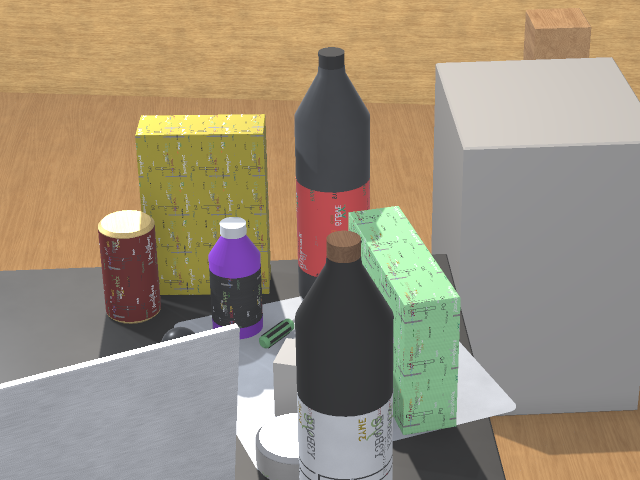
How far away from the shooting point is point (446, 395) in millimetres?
1535

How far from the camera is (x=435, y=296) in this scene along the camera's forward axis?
1.484 metres

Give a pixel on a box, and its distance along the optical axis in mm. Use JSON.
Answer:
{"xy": [202, 191], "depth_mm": 1741}

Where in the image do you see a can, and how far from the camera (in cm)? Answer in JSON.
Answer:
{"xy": [129, 266], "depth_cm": 171.1}

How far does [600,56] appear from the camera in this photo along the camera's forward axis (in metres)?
4.558

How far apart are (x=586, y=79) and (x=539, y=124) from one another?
26.9 cm

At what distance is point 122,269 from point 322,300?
49.1 centimetres

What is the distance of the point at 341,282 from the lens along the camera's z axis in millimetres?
1273

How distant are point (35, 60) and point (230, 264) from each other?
3.267m

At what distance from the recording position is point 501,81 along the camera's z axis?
10.411ft

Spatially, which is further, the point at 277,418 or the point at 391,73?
the point at 391,73

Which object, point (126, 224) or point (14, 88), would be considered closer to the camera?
point (126, 224)

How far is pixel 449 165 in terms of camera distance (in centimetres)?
310.4

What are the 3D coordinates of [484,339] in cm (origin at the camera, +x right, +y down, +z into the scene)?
(34.5, 20.8, 308.8)

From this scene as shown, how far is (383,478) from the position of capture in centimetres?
136.3

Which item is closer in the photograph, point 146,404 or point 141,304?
point 146,404

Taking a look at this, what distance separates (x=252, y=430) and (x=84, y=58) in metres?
3.362

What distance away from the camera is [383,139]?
14.652ft

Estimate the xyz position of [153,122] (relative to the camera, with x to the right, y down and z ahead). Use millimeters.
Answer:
(-196, -139, 1739)
